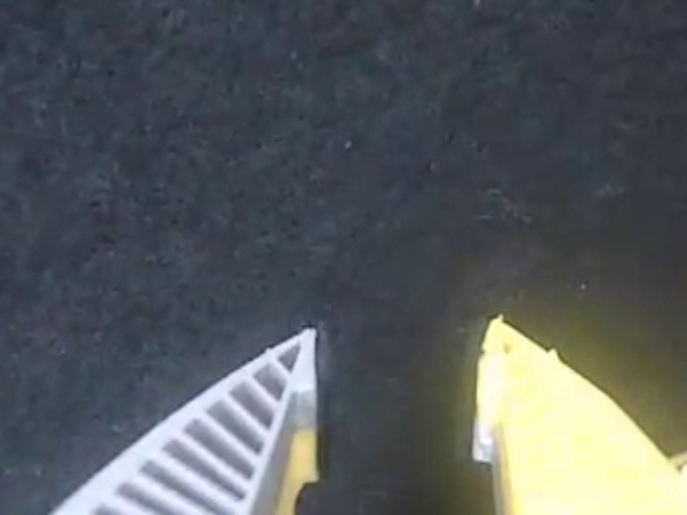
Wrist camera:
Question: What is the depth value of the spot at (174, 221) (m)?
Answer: 0.170 metres

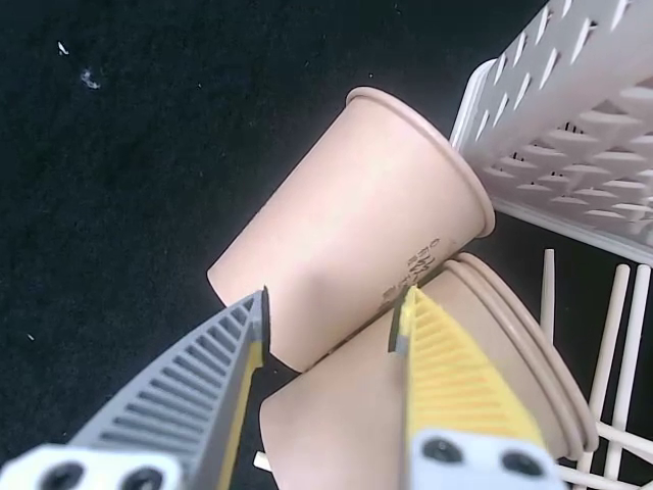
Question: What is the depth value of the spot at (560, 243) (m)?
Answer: 0.221 metres

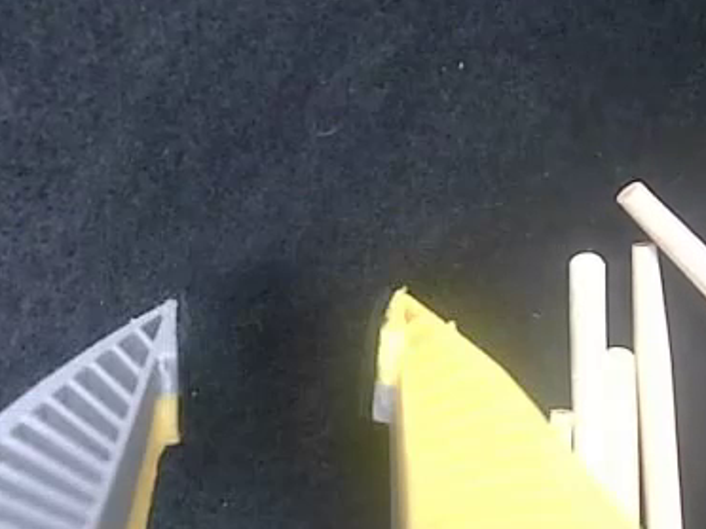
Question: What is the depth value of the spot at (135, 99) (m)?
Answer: 0.137 metres

